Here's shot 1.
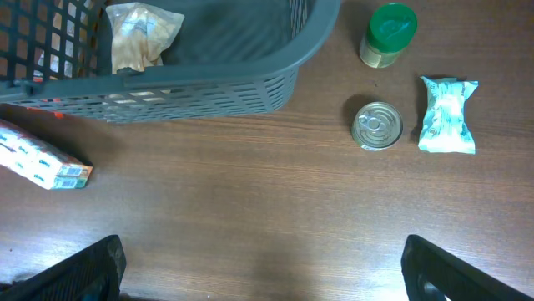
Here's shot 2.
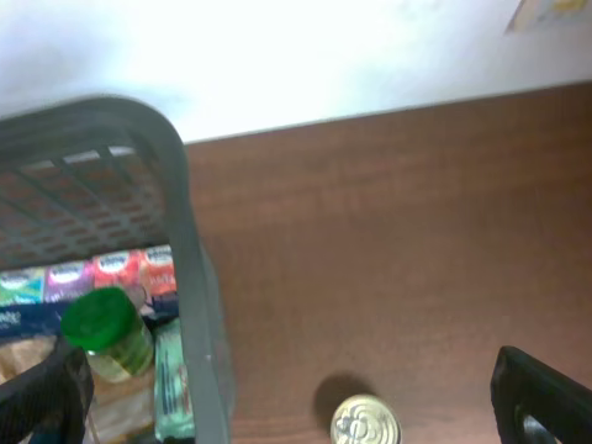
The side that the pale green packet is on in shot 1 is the right.
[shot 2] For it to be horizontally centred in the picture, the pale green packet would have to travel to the right.
